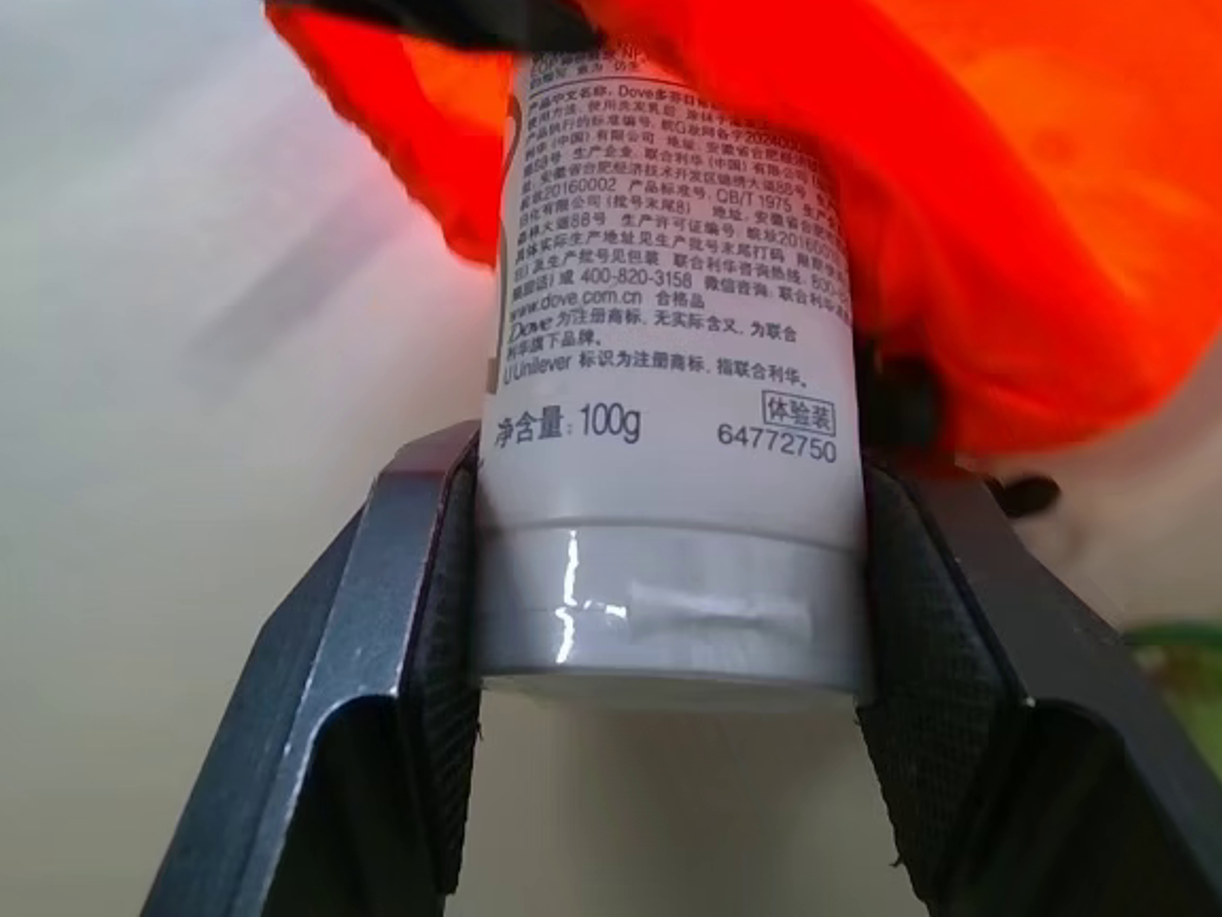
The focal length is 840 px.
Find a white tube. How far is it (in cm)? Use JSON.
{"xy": [667, 408], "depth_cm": 7.5}
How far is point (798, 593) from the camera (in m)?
0.071
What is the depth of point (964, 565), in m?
0.065
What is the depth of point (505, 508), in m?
0.075
